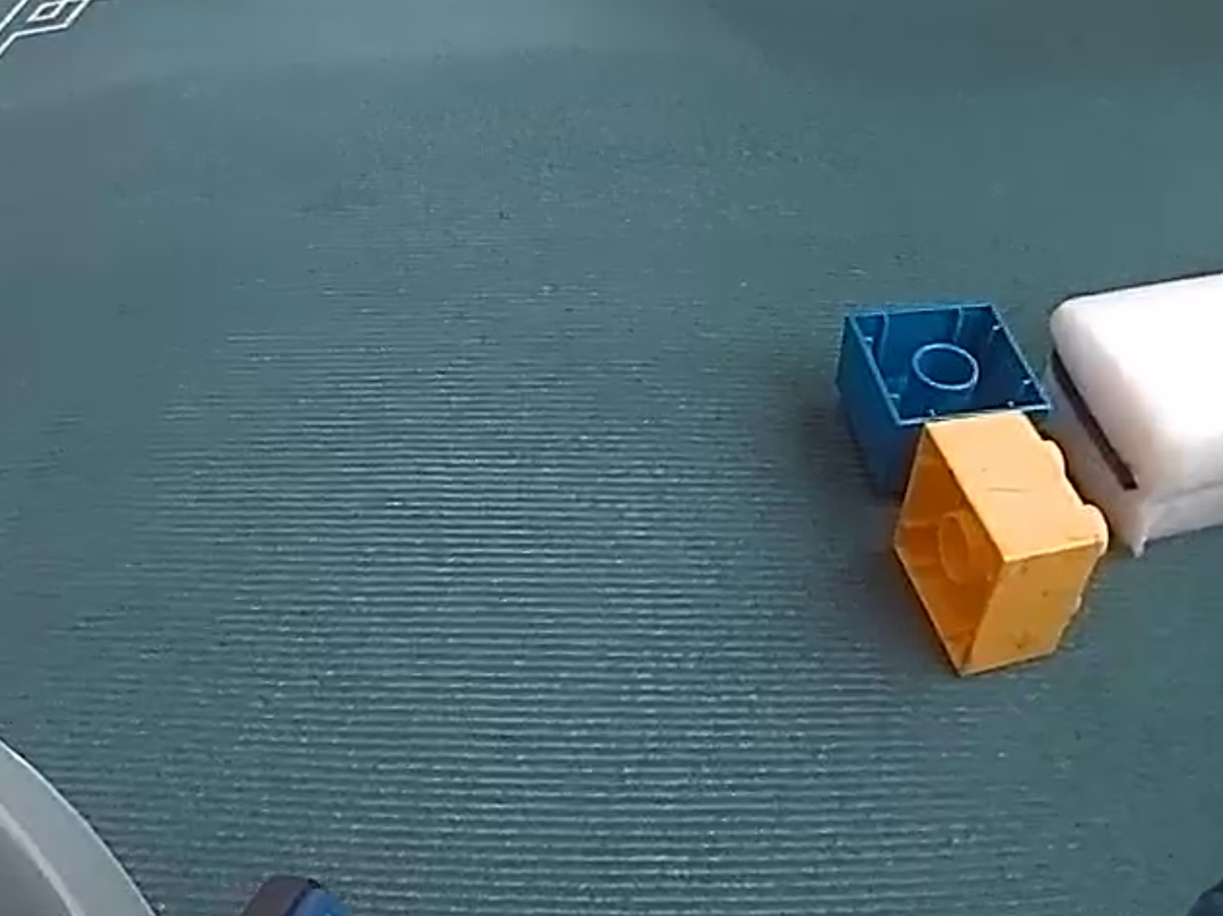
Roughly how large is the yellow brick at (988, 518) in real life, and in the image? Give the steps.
True span ≈ 4.3 cm
Edges: (939, 420), (1054, 649)
Apparent span = √((1054 − 939)² + (649 − 420)²) = 256 px
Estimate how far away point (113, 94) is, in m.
0.323
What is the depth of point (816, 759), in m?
0.189
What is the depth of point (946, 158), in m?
0.312
